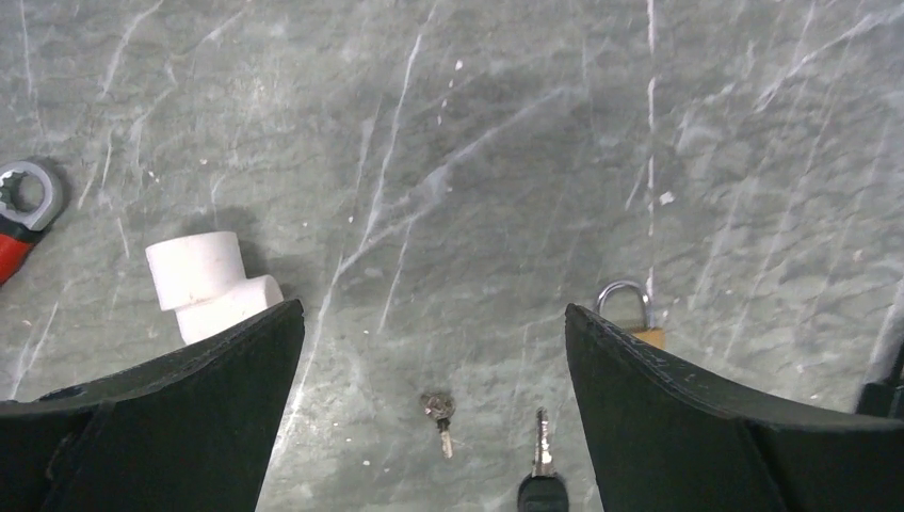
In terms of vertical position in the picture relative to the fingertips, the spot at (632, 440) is further down.
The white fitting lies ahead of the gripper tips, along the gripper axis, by 1.2 in.
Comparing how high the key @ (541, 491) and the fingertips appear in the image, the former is lower.
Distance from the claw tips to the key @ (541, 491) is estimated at 5.7 in.
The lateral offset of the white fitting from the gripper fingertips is 3.9 in left.
